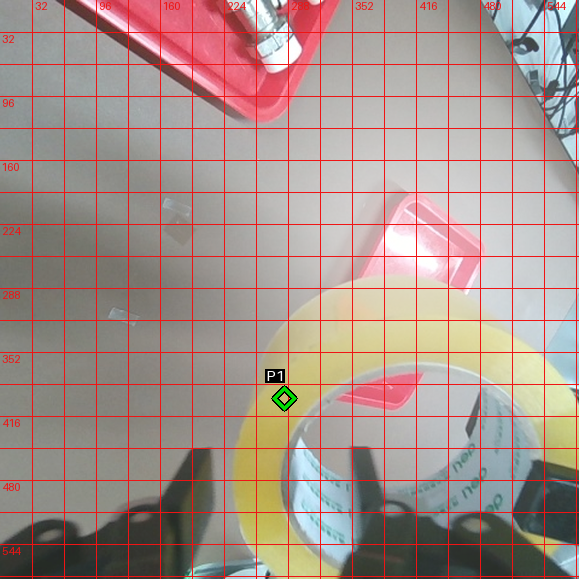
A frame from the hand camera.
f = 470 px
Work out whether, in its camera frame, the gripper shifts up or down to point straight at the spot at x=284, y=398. up
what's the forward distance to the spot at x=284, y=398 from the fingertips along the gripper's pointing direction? approximately 8 millimetres
